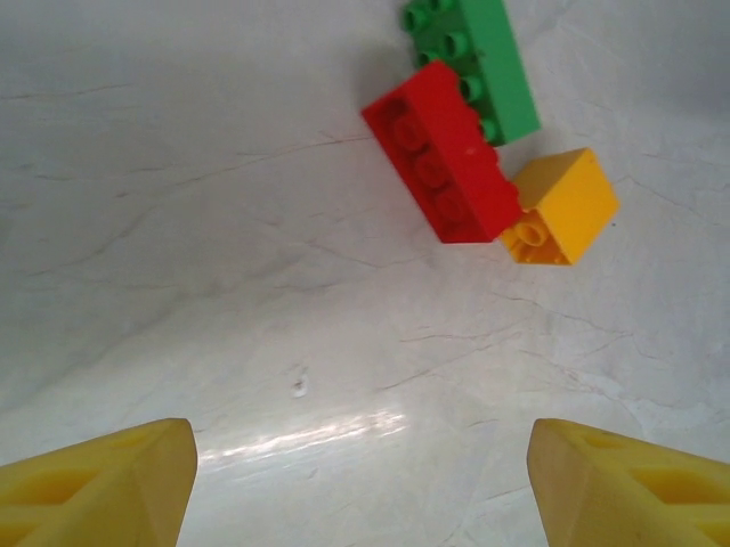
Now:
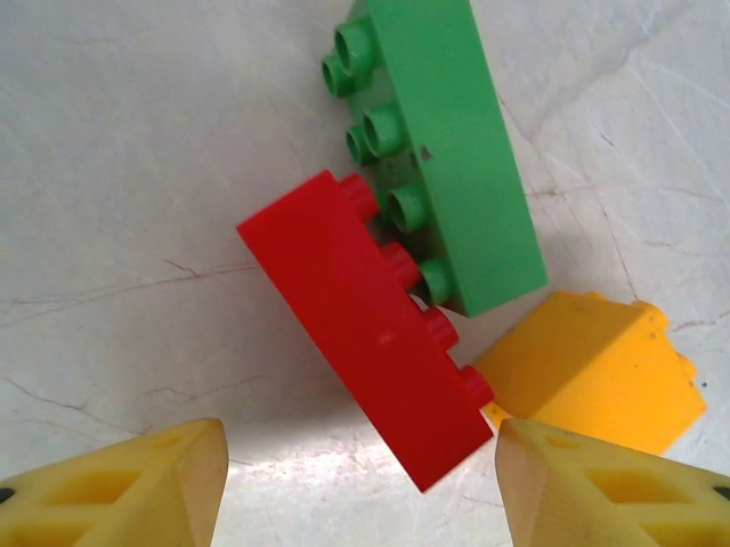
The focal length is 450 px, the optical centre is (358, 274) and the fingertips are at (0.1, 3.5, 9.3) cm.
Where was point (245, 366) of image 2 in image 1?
[365, 200]
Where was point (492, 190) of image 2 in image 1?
[513, 76]
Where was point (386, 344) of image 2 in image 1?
[470, 154]
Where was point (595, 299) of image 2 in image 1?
[556, 154]
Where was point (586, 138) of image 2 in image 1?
[539, 68]
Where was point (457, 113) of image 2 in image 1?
[495, 33]
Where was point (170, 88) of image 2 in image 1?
[318, 23]
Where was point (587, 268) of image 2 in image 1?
[545, 147]
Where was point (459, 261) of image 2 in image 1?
[501, 114]
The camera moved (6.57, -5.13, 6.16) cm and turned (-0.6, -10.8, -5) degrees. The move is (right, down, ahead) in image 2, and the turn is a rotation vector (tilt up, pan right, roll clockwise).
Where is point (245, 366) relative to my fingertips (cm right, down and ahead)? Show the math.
Same point in image 1: (365, 200)
Lens distortion: small
Corrected for the turn = (365, 200) rotated by (0.6, 10.8, 5) degrees = (458, 198)
Shift in x = 458 - 245 = 213 px
Pixels from centre = 458 - 358 = 100 px
Depth = (focal length * move right - pixels from centre * move ahead) / shift = (450 * 6.57 - 100 * 6.16) / 213 = (2956.5 - 616) / 213 = 2340.5 / 213 = 11.0 cm
Right of the camera = (x - centre x) * depth / focal length = (245 - 358) * 11.0 / 450 = -2.8 cm
Down from the camera = (y - centre y) * depth / focal length = (366 - 274) * 11.0 / 450 = 2.2 cm
Offset = (right, down, depth) - fingertips = (-2.8, 2.2, 11.0) - (0.1, 3.5, 9.3) = (-2.9, -1.3, 1.7) cm
Between the fingers? no
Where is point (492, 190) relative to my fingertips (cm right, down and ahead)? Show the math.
Same point in image 1: (513, 76)
Lens distortion: small
Corrected for the turn = (513, 76) rotated by (0.6, 10.8, 5) degrees = (636, 71)
Shift in x = 636 - 492 = 144 px
Pixels from centre = 636 - 358 = 278 px
Depth = (focal length * move right - pixels from centre * move ahead) / shift = (450 * 6.57 - 278 * 6.16) / 144 = (2956.5 - 1712.48) / 144 = 1244.02 / 144 = 8.6 cm
Right of the camera = (x - centre x) * depth / focal length = (492 - 358) * 8.6 / 450 = 2.6 cm
Down from the camera = (y - centre y) * depth / focal length = (190 - 274) * 8.6 / 450 = -1.6 cm
Offset = (right, down, depth) - fingertips = (2.6, -1.6, 8.6) - (0.1, 3.5, 9.3) = (2.5, -5.1, -0.7) cm
Between the fingers? no
